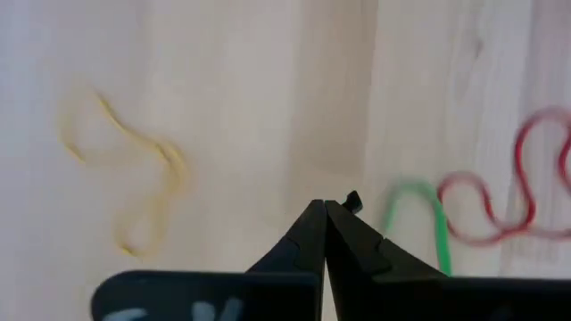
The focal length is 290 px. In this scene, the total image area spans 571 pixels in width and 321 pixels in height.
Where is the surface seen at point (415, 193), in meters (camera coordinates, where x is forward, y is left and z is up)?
(0.182, -0.080, -0.019)

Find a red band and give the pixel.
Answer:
[530, 210]

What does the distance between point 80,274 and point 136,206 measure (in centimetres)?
5.9

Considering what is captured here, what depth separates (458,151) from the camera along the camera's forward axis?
0.592 ft

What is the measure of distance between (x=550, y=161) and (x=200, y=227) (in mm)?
225

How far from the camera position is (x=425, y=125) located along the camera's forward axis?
7.09 inches

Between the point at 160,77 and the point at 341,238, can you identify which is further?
the point at 160,77

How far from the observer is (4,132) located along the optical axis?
0.185 metres

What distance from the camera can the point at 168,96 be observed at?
182 mm

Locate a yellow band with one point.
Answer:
(166, 157)

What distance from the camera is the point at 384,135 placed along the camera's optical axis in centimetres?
18.1

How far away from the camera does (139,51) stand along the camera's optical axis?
18.2cm

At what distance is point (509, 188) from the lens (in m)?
0.181

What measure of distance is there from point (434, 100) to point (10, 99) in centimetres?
27.0

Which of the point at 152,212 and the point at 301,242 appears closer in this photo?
the point at 301,242

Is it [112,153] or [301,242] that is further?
[112,153]

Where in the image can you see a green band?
(441, 234)

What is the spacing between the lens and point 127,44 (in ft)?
0.596

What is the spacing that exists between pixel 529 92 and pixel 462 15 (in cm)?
6.4

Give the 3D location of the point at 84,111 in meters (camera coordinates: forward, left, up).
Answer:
(0.183, 0.131, 0.033)
